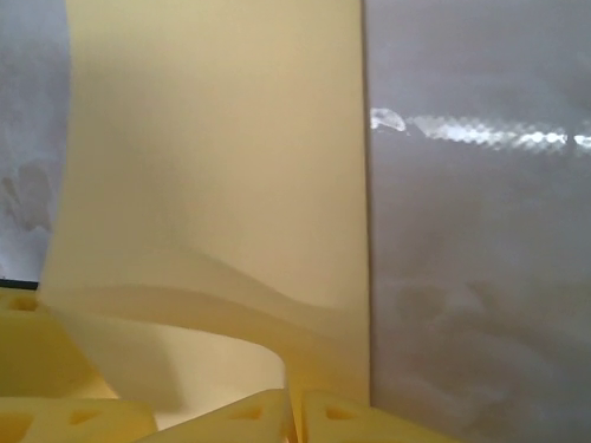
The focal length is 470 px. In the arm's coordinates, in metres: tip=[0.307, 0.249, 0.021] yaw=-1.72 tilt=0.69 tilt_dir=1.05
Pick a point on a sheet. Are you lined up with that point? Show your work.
Sheet: at (210, 161)
Spot straight below the gripper: (324, 389)
Error right in the picture ≈ -0.032 m
Error up in the picture ≈ 0.049 m
Picture right, in the arm's axes = (cos(yaw), sin(yaw)) = (cos(-1.72), sin(-1.72)) = (-0.149, -0.989)
Picture up, in the arm's axes = (-sin(yaw), cos(yaw)) = (0.989, -0.149)
Move = error right × picture right + error up × picture up = -0.032 × (-0.149, -0.989) + 0.049 × (0.989, -0.149) = (0.053, 0.024) m
Goal = tip + move = (0.307, 0.249) + (0.053, 0.024) = (0.360, 0.273) m
Length of the move = √(0.053² + 0.024²) = 0.058 m
Lined up (within 0.02 m)? 0.058 ≥ 0.02, so no
